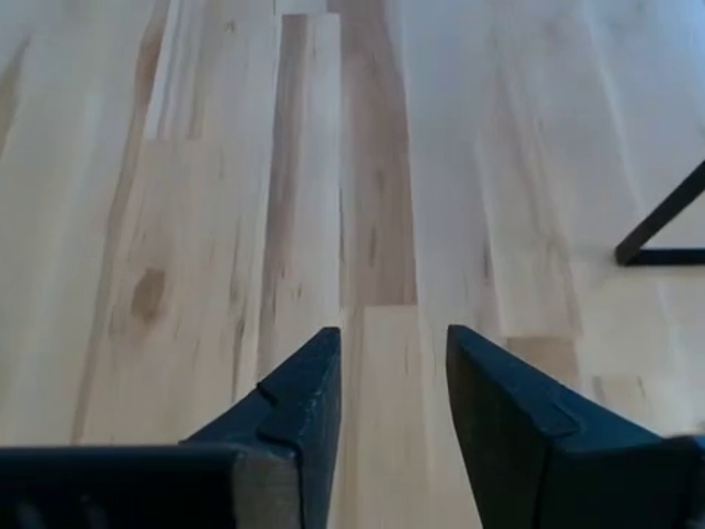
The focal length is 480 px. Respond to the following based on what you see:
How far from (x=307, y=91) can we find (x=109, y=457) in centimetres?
32.2

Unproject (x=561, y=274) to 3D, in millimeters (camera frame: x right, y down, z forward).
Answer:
(119, 5, 270)

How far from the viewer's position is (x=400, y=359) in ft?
0.84

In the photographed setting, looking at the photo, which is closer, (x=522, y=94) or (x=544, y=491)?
(x=544, y=491)

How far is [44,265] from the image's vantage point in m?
0.28

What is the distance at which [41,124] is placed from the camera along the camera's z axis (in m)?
0.33

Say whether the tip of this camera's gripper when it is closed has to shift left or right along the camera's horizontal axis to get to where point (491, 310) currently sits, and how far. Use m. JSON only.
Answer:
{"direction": "right", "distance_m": 0.066}

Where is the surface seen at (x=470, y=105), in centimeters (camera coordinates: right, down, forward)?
(7.9, -10.7, 31.9)

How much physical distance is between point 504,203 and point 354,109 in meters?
0.12

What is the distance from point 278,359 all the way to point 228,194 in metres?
0.11

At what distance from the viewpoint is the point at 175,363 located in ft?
0.85

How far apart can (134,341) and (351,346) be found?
0.12 m

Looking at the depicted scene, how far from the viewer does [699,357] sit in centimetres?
24.9

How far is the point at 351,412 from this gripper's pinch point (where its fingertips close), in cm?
14.8

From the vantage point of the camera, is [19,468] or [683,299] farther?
[683,299]

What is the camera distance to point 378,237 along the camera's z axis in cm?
28.3

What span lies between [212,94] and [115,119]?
6.8cm

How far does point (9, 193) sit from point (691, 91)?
0.45 m

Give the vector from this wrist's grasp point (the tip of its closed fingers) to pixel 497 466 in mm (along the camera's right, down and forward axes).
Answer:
(13, 14, -33)

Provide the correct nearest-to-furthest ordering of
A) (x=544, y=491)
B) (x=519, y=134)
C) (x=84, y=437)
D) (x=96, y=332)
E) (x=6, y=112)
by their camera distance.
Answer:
(x=544, y=491), (x=84, y=437), (x=96, y=332), (x=519, y=134), (x=6, y=112)

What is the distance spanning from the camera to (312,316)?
266mm

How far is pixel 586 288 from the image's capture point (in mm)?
266

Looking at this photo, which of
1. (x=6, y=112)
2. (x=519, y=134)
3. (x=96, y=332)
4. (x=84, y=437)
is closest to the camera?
(x=84, y=437)

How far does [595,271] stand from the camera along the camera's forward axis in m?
0.27

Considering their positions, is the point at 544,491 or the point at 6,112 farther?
the point at 6,112

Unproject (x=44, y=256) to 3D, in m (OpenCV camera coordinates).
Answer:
(-0.186, -0.005, 0.285)

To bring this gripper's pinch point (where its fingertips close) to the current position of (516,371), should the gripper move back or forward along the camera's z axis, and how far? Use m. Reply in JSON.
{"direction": "back", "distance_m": 0.028}
